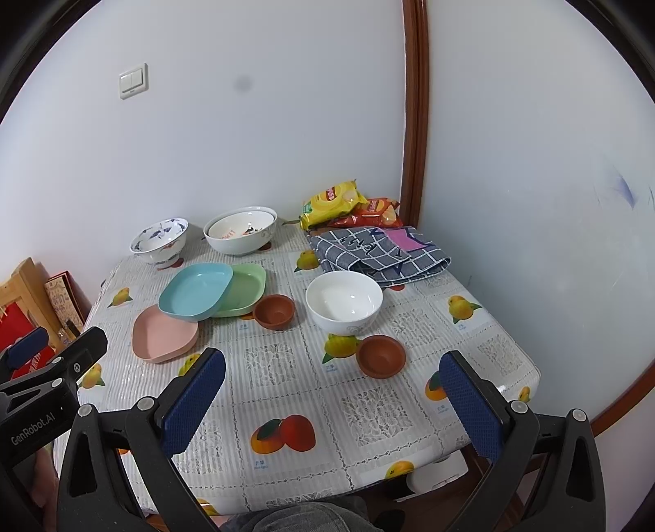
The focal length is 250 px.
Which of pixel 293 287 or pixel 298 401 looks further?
pixel 293 287

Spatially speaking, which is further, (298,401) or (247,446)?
(298,401)

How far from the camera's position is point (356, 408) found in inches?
11.46

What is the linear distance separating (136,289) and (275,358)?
428 mm

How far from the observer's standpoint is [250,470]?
0.710ft

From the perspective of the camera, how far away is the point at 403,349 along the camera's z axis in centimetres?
33.7

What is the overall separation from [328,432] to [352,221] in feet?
1.675

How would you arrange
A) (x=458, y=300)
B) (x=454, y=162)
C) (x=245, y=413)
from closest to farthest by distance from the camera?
(x=245, y=413) → (x=458, y=300) → (x=454, y=162)

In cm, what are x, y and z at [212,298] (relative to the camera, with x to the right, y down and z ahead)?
(-20.3, 5.6, 41.2)

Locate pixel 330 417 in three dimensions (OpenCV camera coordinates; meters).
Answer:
(0.003, 0.193, 0.280)

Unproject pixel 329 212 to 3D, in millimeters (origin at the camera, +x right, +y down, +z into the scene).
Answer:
(6, -136, 640)

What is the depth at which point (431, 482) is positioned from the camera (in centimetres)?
46.5

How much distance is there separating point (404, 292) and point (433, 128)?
1.673ft

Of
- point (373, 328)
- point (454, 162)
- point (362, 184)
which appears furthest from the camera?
point (362, 184)

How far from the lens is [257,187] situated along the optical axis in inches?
26.73

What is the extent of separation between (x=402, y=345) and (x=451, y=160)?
523 mm

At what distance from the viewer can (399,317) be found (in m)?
0.421

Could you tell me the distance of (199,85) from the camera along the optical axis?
0.469 metres

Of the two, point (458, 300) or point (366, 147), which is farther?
point (366, 147)

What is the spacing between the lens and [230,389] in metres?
0.311

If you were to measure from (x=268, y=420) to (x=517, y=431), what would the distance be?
305 millimetres

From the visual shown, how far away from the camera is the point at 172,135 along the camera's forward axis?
1.700ft

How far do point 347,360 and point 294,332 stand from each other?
0.331 feet
